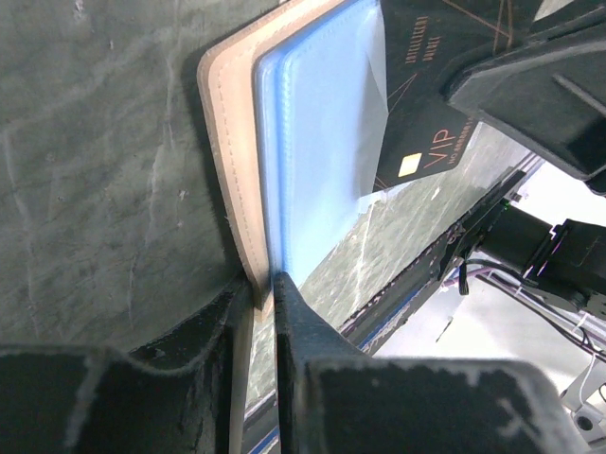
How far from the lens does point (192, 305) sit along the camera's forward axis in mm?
134

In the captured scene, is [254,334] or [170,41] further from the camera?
[254,334]

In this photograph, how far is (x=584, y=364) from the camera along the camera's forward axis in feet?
3.236

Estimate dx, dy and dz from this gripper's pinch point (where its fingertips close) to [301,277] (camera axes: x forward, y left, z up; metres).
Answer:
(0.005, -0.014, -0.001)

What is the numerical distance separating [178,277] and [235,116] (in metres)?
0.054

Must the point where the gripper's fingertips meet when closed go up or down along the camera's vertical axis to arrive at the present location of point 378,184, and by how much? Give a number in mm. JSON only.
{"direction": "up", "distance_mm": 36}

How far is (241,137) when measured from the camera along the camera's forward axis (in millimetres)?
96

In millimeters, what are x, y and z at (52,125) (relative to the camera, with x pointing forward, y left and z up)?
(71, 45, 18)

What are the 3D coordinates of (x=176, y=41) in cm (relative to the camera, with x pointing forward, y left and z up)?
(8.1, 2.6, 3.8)

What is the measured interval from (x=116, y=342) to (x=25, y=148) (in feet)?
0.216

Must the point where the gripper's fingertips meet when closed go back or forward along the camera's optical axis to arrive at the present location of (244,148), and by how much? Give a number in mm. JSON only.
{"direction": "back", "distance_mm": 50}

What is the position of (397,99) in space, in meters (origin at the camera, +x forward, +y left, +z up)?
(0.141, -0.032, 0.043)

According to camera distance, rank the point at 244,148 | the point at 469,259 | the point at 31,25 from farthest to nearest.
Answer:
the point at 469,259, the point at 244,148, the point at 31,25

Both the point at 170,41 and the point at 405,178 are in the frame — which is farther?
the point at 405,178

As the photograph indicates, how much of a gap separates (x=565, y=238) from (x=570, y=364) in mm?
752

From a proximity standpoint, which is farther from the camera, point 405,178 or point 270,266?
point 405,178

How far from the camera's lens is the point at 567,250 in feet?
1.374

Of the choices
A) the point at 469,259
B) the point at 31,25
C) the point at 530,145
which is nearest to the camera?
the point at 31,25

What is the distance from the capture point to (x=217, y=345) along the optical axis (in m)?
0.080

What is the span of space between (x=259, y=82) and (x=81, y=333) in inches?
3.03

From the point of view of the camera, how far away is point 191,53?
0.085 m

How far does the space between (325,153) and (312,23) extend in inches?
1.45

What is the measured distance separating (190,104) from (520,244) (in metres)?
0.442

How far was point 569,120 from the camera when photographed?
0.159m

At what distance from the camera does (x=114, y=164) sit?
0.277ft

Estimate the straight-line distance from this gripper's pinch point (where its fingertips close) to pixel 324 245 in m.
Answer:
0.027

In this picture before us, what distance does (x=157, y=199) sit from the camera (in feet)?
0.323
